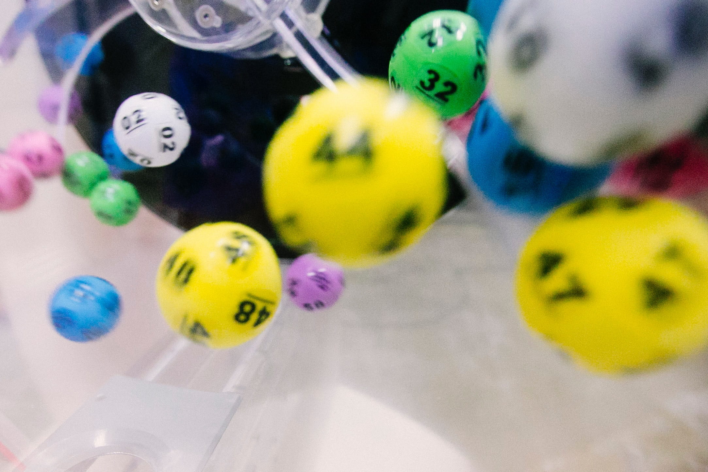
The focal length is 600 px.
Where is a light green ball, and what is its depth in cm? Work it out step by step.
Pixel: (441, 62)
Edge pixels: (434, 11), (450, 117)
Size in the image = √((450 - 434)² + (117 - 11)²) = 107 px
Real size ≈ 4.6 cm
Depth = focal length × real size / size in the image = 600 × 4.6 / 107 = 25.8 cm
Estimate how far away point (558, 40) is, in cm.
16.9
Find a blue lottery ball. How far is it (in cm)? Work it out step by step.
Pixel: (521, 169)
Edge pixels: (467, 142), (578, 196)
Size in the image = √((578 - 467)² + (196 - 142)²) = 123 px
Real size ≈ 4.7 cm
Depth = focal length × real size / size in the image = 600 × 4.7 / 123 = 22.9 cm
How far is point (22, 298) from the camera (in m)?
0.40
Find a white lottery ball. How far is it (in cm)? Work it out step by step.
Pixel: (151, 129)
Edge pixels: (118, 107), (183, 150)
Size in the image = √((183 - 118)² + (150 - 107)²) = 78 px
Real size ≈ 4.8 cm
Depth = focal length × real size / size in the image = 600 × 4.8 / 78 = 36.9 cm
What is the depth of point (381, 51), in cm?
48.4
